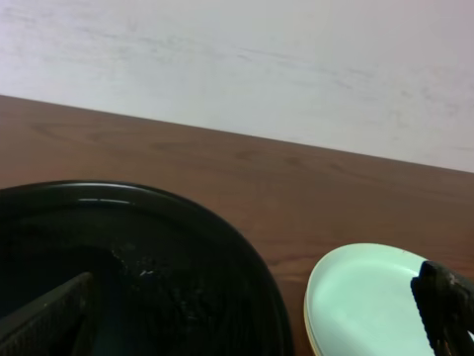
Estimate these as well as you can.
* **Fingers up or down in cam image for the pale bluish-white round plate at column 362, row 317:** down
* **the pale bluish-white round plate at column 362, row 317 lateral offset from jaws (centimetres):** 10.4 right
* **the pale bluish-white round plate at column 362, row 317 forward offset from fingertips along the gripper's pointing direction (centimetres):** 14.2
